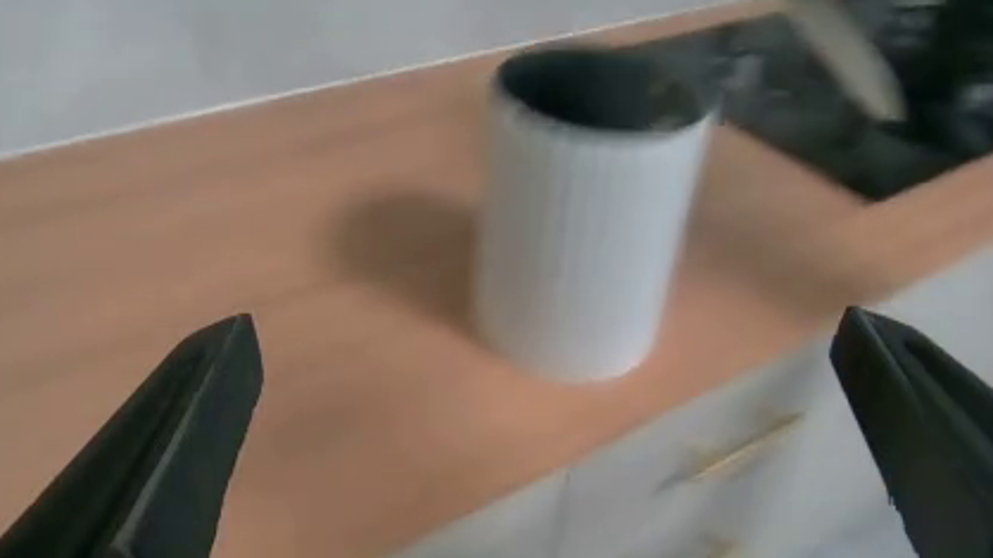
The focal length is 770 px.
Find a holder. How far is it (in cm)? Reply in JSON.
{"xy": [595, 198], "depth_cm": 46.3}
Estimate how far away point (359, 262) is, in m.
0.650
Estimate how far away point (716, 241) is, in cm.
71.3
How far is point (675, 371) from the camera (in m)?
0.583
